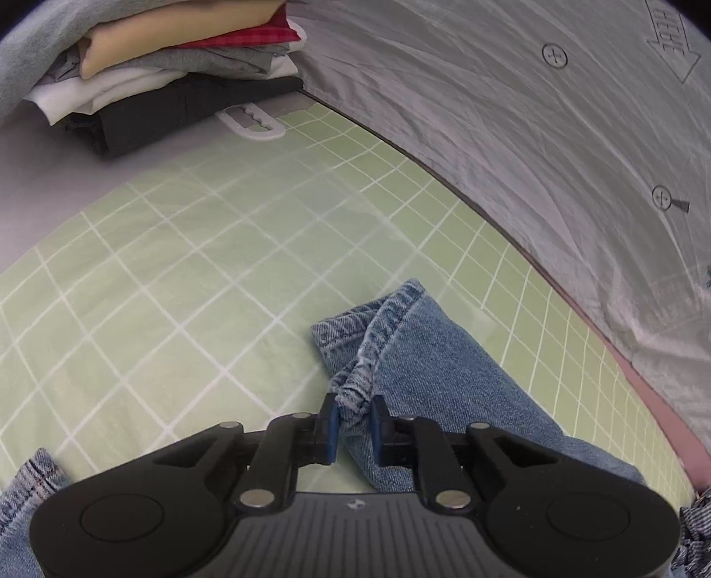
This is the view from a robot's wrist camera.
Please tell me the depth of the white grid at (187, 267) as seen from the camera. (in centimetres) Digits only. 19.6
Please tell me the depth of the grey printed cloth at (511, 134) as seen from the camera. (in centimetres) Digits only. 30.2
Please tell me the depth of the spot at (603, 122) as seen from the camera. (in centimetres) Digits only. 22.4
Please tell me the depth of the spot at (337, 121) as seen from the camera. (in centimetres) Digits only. 35.0
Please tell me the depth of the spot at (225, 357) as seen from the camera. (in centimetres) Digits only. 18.0
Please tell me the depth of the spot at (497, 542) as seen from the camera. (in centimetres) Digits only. 4.5
